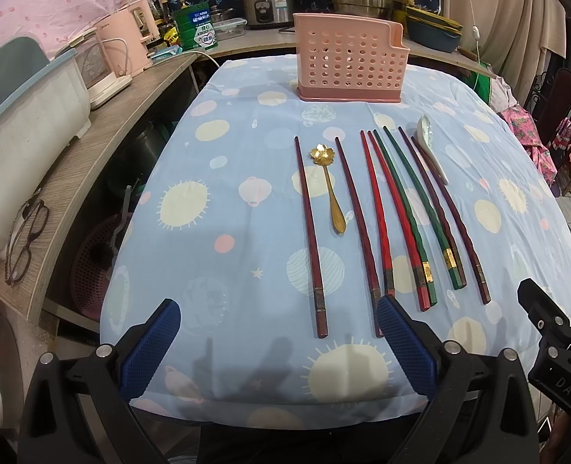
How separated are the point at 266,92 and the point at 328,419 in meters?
0.45

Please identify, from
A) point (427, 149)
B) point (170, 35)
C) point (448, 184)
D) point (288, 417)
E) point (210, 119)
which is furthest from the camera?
point (170, 35)

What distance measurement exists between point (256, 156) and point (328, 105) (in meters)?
0.16

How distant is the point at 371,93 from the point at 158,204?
362mm

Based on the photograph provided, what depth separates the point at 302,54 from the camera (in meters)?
0.29

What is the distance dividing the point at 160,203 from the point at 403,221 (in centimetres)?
26.6

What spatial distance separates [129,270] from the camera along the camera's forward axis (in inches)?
8.34

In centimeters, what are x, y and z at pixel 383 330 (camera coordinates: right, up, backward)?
(4.8, -4.8, -10.4)

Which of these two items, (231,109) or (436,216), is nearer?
(436,216)

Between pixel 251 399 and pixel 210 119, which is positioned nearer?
pixel 251 399

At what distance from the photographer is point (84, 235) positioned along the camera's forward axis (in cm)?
47.2

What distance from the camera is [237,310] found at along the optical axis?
0.612ft

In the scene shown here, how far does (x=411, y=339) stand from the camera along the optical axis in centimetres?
7.6

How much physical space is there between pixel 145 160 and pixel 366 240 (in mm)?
597

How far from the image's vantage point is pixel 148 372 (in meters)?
0.07

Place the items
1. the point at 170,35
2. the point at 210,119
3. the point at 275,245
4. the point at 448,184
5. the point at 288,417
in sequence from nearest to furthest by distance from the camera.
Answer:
the point at 288,417
the point at 275,245
the point at 448,184
the point at 210,119
the point at 170,35

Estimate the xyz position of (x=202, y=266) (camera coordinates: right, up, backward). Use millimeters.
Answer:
(-75, -32, -209)

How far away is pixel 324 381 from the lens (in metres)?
0.15

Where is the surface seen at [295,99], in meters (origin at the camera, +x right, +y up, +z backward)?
(0.018, 0.216, -0.352)

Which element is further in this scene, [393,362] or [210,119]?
[210,119]

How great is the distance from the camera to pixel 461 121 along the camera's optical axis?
1.038ft

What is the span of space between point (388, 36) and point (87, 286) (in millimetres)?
824

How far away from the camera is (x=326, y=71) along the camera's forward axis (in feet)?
1.00
